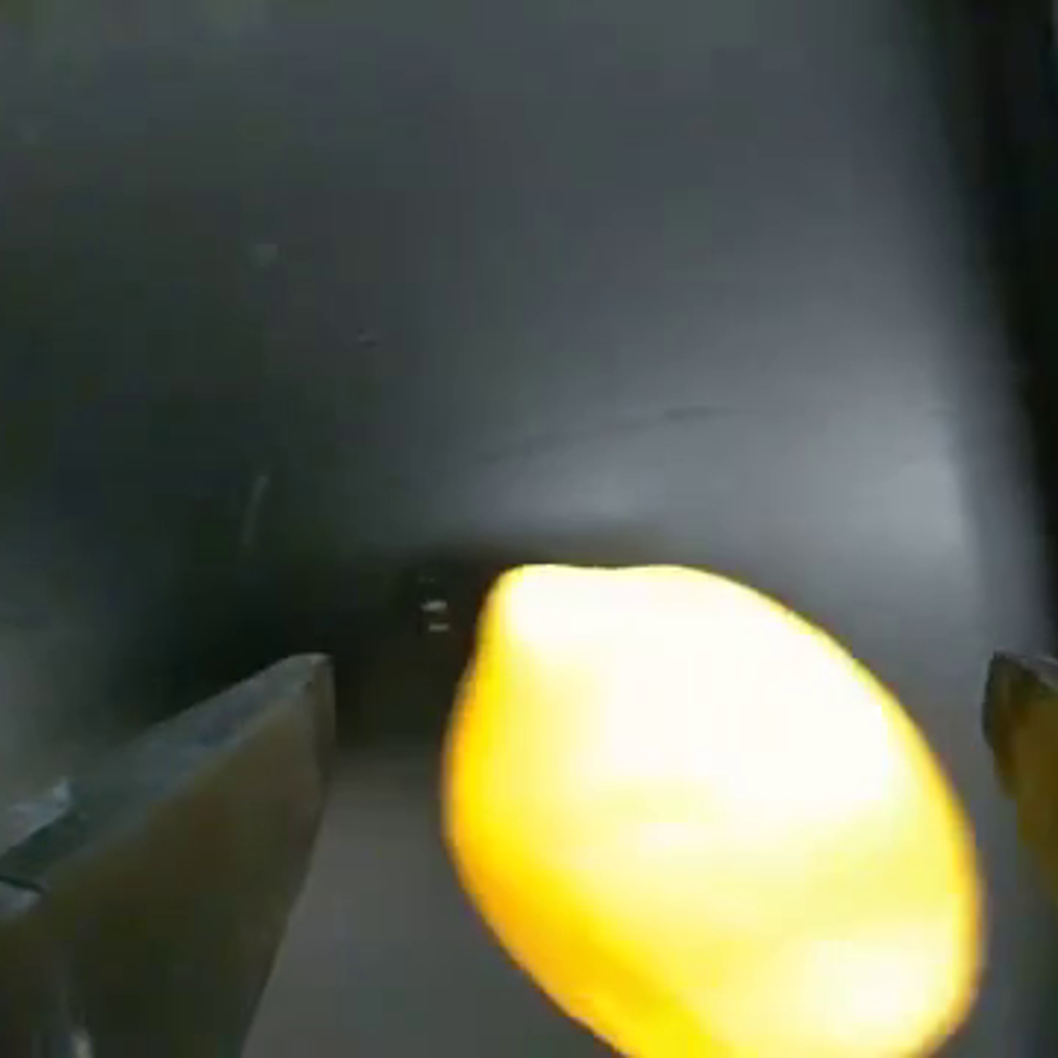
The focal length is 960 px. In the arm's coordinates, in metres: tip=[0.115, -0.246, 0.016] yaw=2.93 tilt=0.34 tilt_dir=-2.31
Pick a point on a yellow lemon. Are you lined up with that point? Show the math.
Yellow lemon: at (703, 809)
Going straight down, the gripper lands at: (682, 692)
Offset right in the image ≈ -0.002 m
Offset up in the image ≈ -0.009 m
Image right, in the arm's axes = (cos(yaw), sin(yaw)) = (cos(2.93), sin(2.93)) = (-0.978, 0.210)
Image up, in the arm's axes = (-sin(yaw), cos(yaw)) = (-0.210, -0.978)
Move = offset right * image right + offset up * image up = -0.002 * (-0.978, 0.210) + (-0.009) * (-0.210, -0.978) = (0.004, 0.008) m
New position = tip + move = (0.115, -0.246) + (0.004, 0.008) = (0.119, -0.238) m
Distance to move = sqrt(0.004^2 + 0.008^2) = 0.009 m
Lined up (within 0.02 m)? 0.009 < 0.02, so yes
